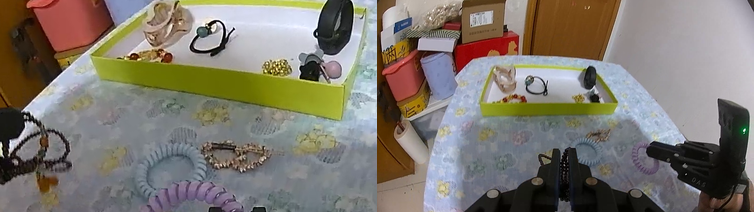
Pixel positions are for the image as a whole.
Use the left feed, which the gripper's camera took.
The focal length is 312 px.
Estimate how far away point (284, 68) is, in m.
0.277
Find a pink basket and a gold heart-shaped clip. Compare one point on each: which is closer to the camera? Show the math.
Pink basket: pixel (69, 12), depth ≈ 78.0 cm
Gold heart-shaped clip: pixel (236, 157), depth ≈ 22.0 cm
Comparison: 22.0 < 78.0
Closer: gold heart-shaped clip
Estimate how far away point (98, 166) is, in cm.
23.7
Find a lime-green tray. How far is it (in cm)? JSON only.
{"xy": [236, 91], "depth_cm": 25.5}
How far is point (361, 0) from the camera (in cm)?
38.2
